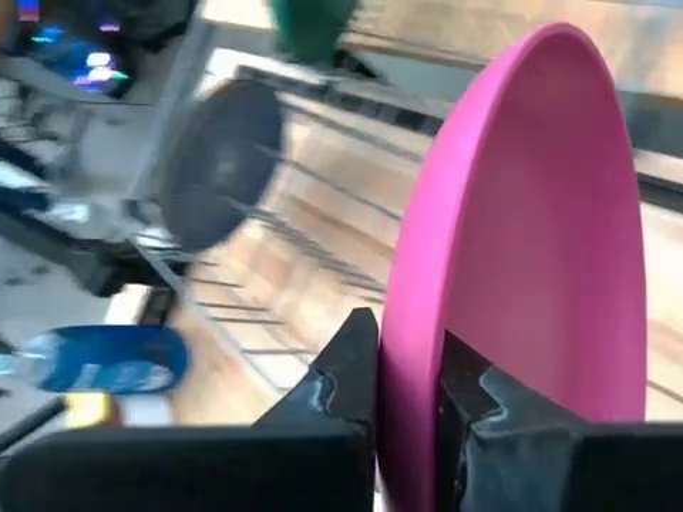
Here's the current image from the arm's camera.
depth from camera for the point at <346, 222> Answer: I'd estimate 24.3 inches.
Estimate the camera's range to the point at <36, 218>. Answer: 26.3 inches, roughly.
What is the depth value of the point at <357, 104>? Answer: Approximately 25.3 inches.
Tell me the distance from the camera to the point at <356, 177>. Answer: It's about 24.5 inches away.
